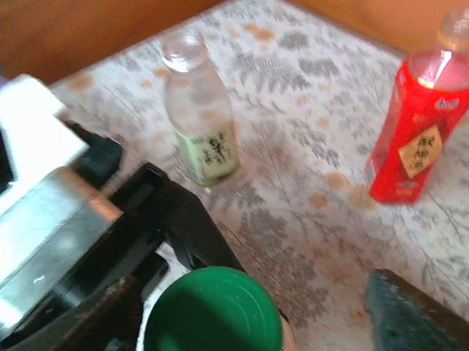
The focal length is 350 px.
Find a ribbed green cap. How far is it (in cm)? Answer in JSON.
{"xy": [214, 327], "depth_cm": 9.1}
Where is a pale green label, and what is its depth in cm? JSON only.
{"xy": [209, 154], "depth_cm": 36.3}
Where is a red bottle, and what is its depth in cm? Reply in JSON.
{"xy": [436, 85], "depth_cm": 27.5}
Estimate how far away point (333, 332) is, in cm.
32.8
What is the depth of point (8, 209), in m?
0.09
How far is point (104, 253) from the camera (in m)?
0.15
